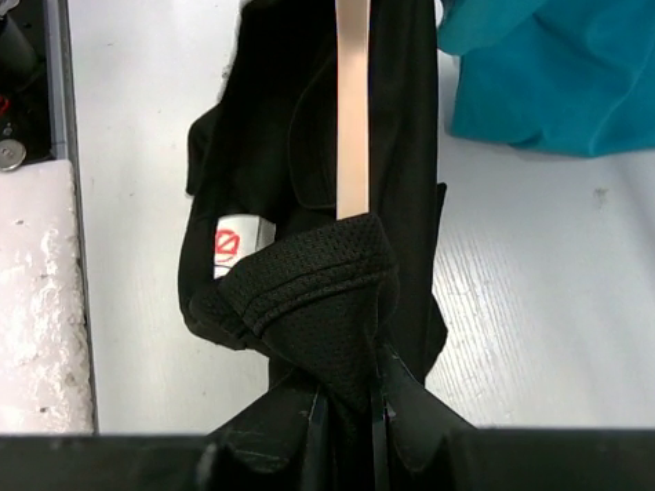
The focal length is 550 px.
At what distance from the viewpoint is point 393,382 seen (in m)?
0.10

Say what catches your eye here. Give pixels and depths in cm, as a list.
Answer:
- shirt (313, 287): 10.8 cm

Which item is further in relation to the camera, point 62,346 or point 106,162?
point 106,162

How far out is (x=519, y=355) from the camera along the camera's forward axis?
0.42 m

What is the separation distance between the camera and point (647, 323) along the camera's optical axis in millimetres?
426

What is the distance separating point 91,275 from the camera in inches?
17.41

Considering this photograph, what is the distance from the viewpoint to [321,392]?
0.10 m

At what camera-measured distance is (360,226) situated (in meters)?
0.12

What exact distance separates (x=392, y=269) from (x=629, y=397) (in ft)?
1.24

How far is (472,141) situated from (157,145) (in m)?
0.28

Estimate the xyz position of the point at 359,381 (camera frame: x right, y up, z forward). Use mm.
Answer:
(6, -27, 107)

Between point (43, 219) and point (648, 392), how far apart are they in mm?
506

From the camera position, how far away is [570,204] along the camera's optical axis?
467 millimetres

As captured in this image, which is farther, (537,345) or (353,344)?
(537,345)

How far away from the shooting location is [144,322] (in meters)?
0.43

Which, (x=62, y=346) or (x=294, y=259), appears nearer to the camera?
(x=294, y=259)

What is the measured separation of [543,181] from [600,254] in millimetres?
80

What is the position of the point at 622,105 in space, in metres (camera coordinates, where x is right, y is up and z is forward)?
(0.263, 0.125, 0.476)
